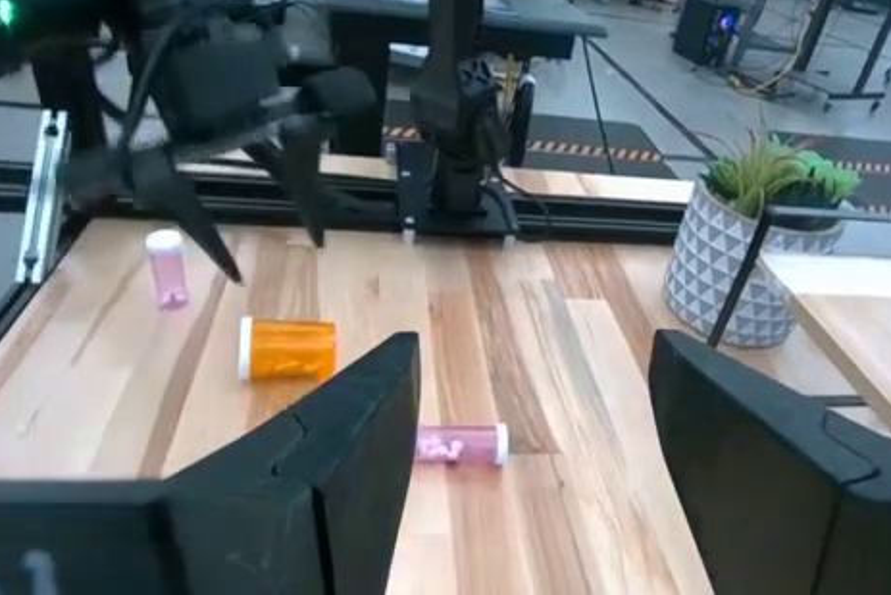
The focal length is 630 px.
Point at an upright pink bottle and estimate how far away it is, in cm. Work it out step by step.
Pixel: (166, 268)
Edge pixels: (162, 229), (175, 307)
Size in pixels = √((175 − 162)² + (307 − 229)²) = 79 px
Real size ≈ 6.7 cm
Distance from the camera = focal length × real size ÷ size in pixels = 630 × 6.7 ÷ 79 = 53.4 cm
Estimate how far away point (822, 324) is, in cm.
36.8
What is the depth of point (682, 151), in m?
3.31
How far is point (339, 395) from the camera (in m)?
0.08
